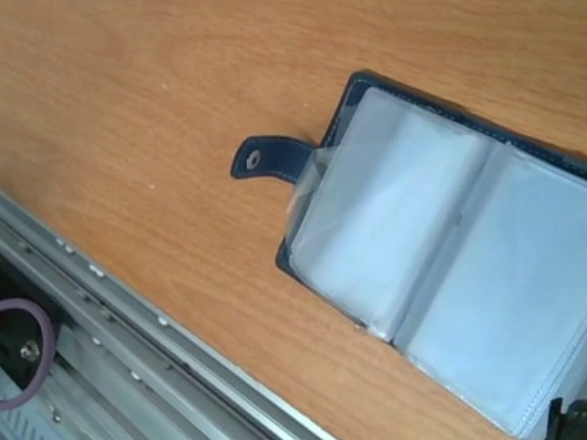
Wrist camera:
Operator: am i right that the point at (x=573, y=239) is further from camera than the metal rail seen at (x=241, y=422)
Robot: Nope
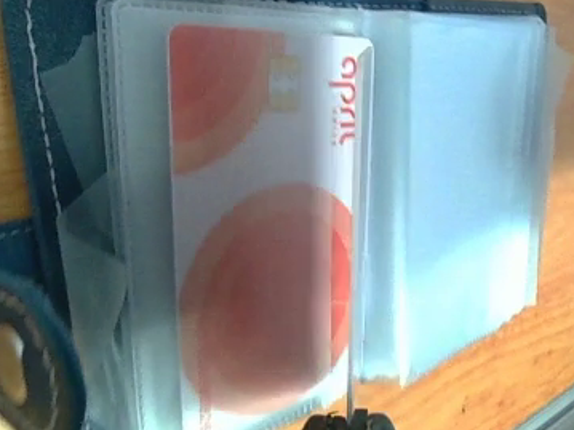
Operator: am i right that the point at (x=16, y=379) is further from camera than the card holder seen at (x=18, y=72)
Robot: Nope
